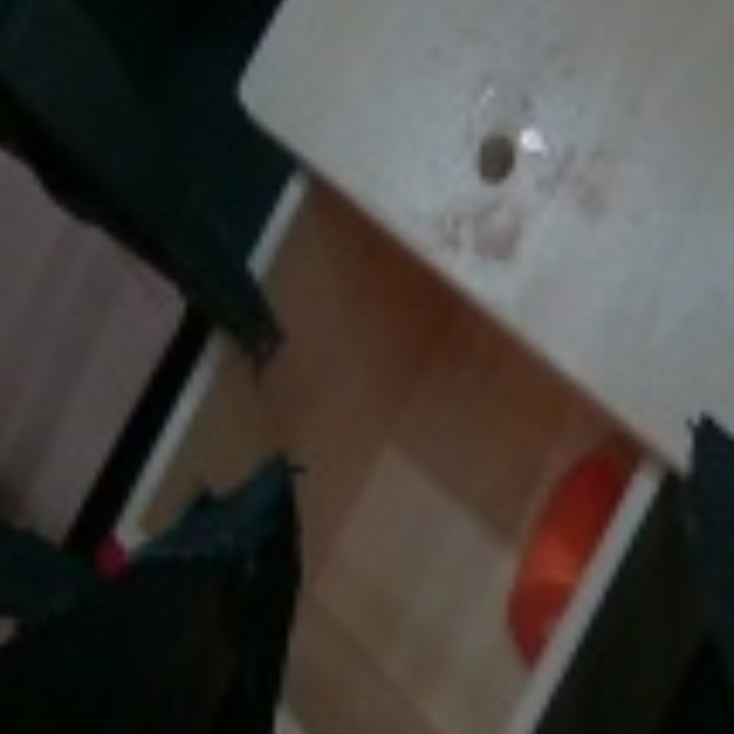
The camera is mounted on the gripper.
hey which is further back, point column 346, row 593 or point column 517, row 106
point column 346, row 593

From the camera, how far is point column 497, row 44? Use mm.
278

Is the camera closer to point column 607, row 85 than to point column 37, row 408?
Yes.

how far between point column 607, row 85 and point column 517, row 106
Use mm.
23

What's the camera's distance to point column 380, row 72? Use mm.
293

How far into the scene is point column 552, row 332, counting from the camera? Use mm.
252

Give an estimate of the distance between point column 552, row 332 and point column 380, row 72. Use mm.
78

